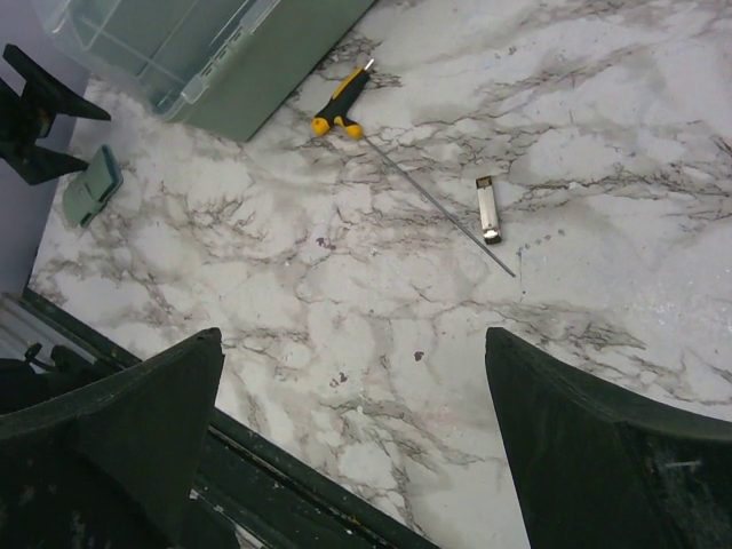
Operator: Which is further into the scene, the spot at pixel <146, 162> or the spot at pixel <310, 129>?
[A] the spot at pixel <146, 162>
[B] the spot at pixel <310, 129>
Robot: A
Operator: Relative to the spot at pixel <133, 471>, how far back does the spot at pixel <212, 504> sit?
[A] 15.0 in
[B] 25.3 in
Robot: A
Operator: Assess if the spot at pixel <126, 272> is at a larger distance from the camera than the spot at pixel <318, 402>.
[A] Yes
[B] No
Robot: A
